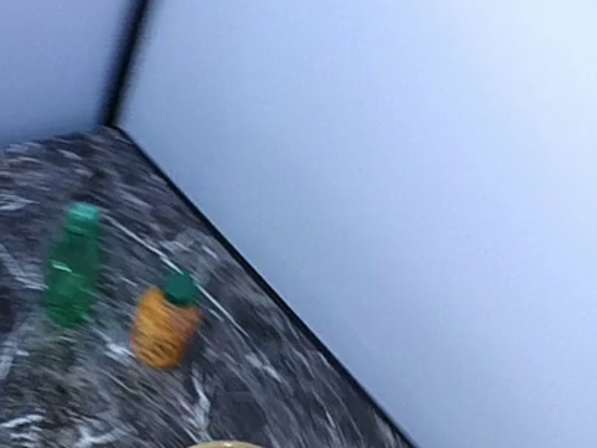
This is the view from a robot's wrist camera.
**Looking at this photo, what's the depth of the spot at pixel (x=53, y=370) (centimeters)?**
47.3

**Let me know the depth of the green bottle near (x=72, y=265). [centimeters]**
46.3

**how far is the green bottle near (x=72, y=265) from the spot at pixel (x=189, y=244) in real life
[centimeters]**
25.9

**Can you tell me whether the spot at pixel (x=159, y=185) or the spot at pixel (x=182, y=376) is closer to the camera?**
spot at pixel (x=182, y=376)

